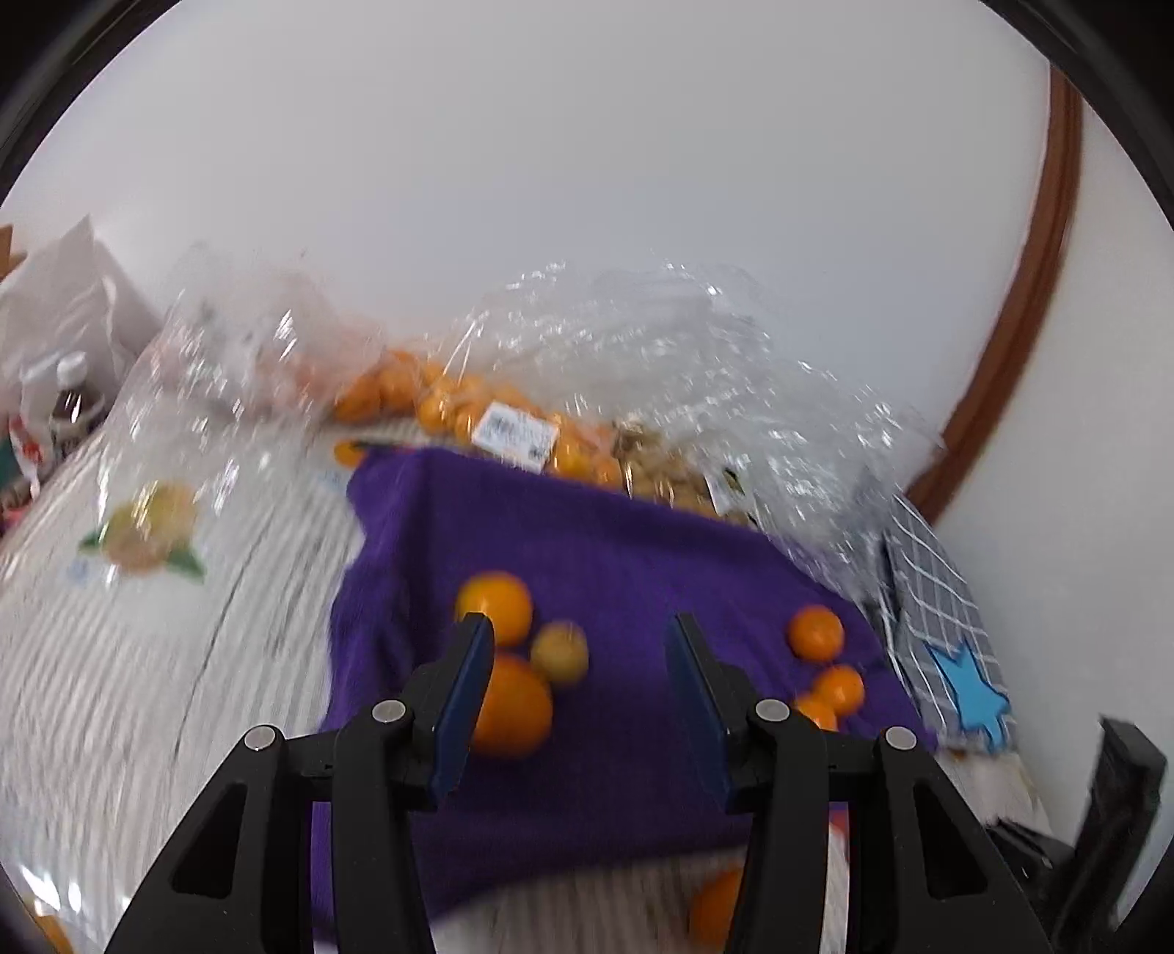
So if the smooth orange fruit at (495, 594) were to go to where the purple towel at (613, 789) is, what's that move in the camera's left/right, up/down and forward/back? 5.1 centimetres to the right, then 8.1 centimetres down, then 2.9 centimetres back
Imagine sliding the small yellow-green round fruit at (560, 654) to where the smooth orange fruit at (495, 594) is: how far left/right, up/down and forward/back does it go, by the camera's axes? 2.8 centimetres to the left, then 2.6 centimetres up, then 0.3 centimetres forward
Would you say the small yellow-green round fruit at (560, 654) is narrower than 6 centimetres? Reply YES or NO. YES
